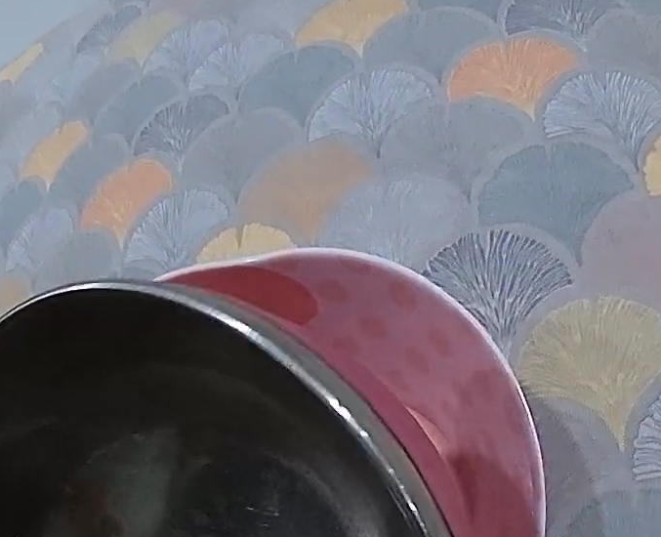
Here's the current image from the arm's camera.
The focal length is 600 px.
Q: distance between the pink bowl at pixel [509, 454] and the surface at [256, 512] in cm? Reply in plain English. The Euclidean distance from the pink bowl at pixel [509, 454] to the surface at [256, 512] measures 6.1 centimetres.
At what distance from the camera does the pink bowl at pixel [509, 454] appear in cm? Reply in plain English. The distance between the lens and the pink bowl at pixel [509, 454] is 12.6 centimetres.
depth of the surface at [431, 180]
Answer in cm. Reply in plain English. The surface at [431, 180] has a depth from the camera of 23.6 centimetres.
